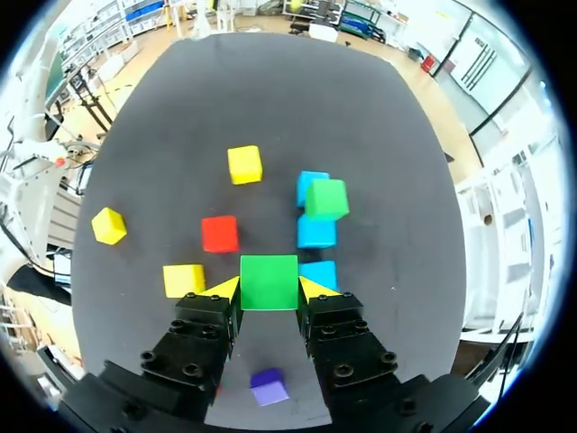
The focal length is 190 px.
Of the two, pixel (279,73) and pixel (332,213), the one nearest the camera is pixel (332,213).
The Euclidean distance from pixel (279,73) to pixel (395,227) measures 32.0cm.
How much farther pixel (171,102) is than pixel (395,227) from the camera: 3.7cm.
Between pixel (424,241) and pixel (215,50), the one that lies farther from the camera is pixel (215,50).
